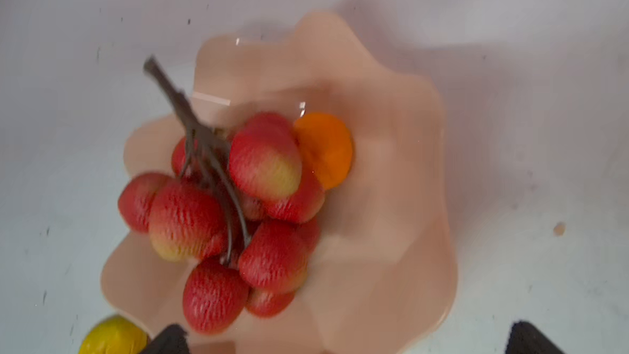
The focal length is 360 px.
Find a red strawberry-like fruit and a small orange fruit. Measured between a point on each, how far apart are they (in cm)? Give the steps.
Red strawberry-like fruit: pixel (215, 294), depth ~ 20.5 cm
Small orange fruit: pixel (321, 132), depth ~ 24.6 cm
Offset across the image ~ 10.5 cm
Depth offset = 24.6 - 20.5 = 4.1 cm
Total distance = sqrt(offset across the image**2 + depth offset**2) = sqrt(10.5**2 + 4.1**2) = 11.3 cm
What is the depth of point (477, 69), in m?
0.263
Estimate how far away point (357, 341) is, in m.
0.208
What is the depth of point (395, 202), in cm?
23.4
